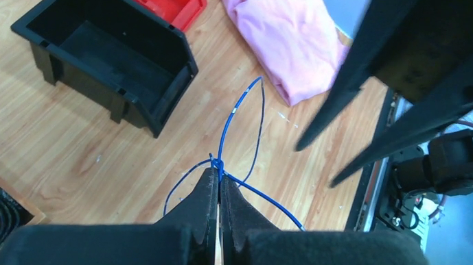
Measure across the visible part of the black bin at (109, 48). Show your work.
True size ≈ 12.8 cm
Edge pixels: (78, 91), (133, 1)
Size in pixels = sqrt((133 - 78)^2 + (91 - 1)^2) = 105 px
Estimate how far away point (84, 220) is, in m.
0.330
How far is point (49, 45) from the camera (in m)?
0.299
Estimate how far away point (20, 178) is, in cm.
31.8
